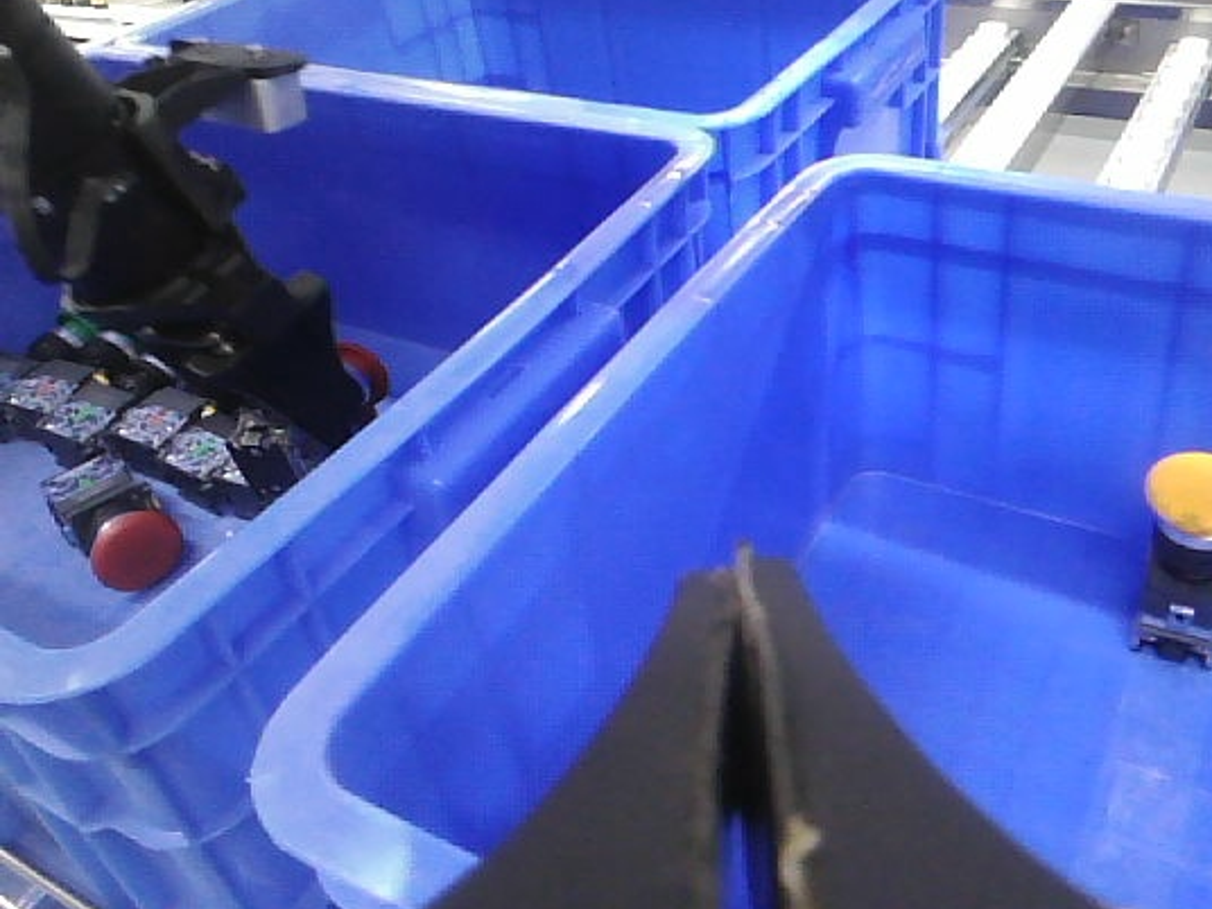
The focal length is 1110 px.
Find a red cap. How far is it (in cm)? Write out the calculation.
Pixel: (139, 546)
Edges: (136, 512), (136, 589)
Size in pixels = 589 - 512 = 77 px
True size: about 3.5 cm
Depth = focal length * true size / size in pixels = 1110 * 3.5 / 77 = 50.5 cm
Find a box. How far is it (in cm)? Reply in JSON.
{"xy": [785, 37], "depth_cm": 78.5}
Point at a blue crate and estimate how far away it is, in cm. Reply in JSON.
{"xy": [921, 387], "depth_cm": 48.6}
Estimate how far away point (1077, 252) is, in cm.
41.5
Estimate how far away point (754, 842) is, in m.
0.096
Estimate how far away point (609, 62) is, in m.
0.870
